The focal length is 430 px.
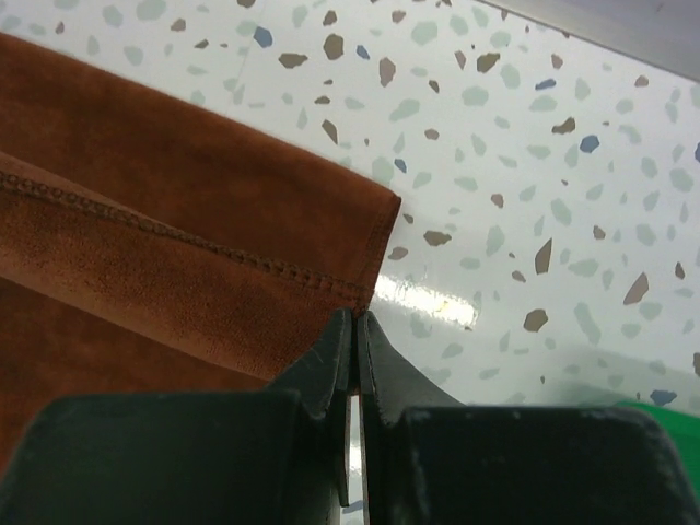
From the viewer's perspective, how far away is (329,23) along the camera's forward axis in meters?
0.302

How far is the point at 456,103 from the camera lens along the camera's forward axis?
1.004ft

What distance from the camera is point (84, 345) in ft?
0.901

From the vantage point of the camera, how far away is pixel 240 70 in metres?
0.296

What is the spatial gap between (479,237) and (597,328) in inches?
4.26

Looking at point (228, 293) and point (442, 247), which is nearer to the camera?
point (228, 293)

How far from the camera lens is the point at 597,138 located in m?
0.313

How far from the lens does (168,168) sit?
28.3 cm

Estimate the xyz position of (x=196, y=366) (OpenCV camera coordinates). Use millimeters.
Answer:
(-103, 62, 273)

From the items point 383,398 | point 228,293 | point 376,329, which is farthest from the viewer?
point 228,293

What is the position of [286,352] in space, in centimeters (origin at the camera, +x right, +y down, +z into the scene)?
(-3.0, 3.4, 17.6)

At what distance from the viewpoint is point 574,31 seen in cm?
31.6

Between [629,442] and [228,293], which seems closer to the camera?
[629,442]

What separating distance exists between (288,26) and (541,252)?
24.0 cm

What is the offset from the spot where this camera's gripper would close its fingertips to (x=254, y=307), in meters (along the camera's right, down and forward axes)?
(-0.042, -0.002, 0.028)

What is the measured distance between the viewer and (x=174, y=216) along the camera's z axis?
28.1 centimetres

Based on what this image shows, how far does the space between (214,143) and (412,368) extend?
0.242 m

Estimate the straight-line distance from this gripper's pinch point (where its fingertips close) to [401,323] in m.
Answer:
0.152

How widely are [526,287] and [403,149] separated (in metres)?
0.131

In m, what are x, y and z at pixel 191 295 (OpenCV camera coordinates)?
(-0.071, 0.011, 0.184)

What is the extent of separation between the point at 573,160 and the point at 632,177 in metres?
0.047

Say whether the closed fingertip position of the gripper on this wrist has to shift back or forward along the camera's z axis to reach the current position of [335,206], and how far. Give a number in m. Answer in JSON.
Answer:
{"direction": "forward", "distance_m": 0.137}

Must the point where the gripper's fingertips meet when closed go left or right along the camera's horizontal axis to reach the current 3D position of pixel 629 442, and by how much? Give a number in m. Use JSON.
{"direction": "right", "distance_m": 0.022}

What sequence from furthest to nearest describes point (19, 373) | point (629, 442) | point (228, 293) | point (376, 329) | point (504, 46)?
point (504, 46) → point (19, 373) → point (228, 293) → point (376, 329) → point (629, 442)

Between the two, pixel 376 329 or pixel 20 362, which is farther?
pixel 20 362

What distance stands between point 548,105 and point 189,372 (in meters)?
0.311

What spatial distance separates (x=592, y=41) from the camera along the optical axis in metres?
0.317
